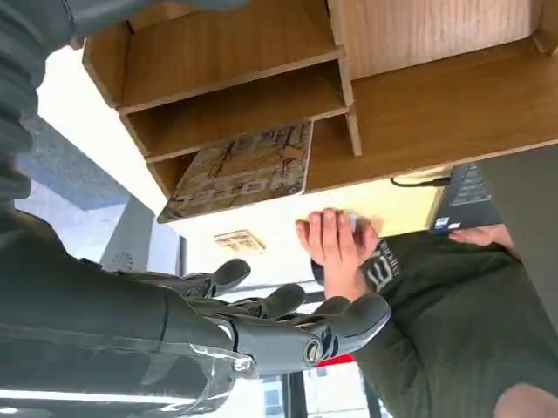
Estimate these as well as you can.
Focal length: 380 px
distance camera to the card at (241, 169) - 14.7 centimeters
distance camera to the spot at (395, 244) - 88.3 centimeters
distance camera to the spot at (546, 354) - 65.9 centimeters
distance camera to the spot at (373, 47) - 19.0 centimeters
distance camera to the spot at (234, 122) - 17.7 centimeters
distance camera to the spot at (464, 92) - 18.3 centimeters
